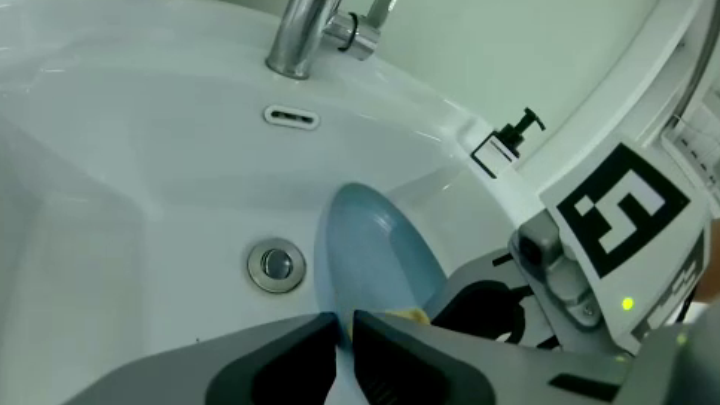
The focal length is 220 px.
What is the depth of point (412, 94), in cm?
33.2
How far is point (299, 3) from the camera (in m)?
0.159
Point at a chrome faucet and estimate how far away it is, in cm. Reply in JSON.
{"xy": [313, 17], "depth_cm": 16.8}
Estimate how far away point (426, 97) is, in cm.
34.7
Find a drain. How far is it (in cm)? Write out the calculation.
Location: (275, 262)
Opposite edges: (256, 245), (296, 285)
Size in pixels = sqrt((296 - 256)^2 + (285 - 245)^2) = 57 px
Actual size: about 6.0 cm
Depth = focal length * actual size / size in pixels = 220 * 6.0 / 57 = 23.2 cm
